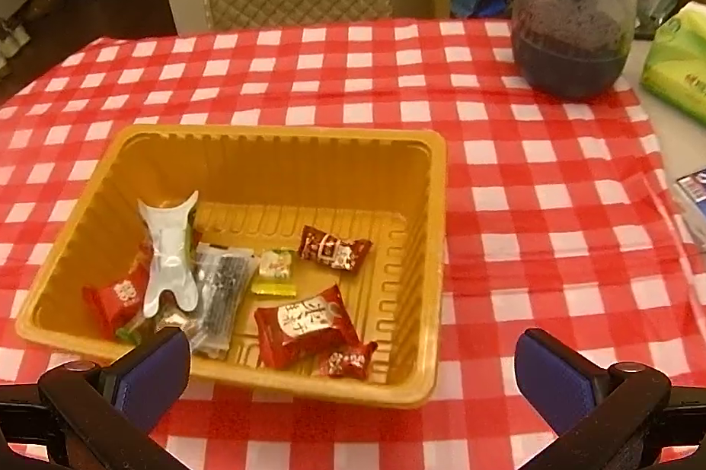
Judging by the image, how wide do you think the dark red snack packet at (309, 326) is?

36 millimetres

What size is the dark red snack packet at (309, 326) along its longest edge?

63 millimetres

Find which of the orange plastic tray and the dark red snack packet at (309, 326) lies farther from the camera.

The orange plastic tray

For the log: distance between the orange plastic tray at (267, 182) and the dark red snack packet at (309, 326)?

143 millimetres

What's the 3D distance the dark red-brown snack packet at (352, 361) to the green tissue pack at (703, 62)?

458 millimetres

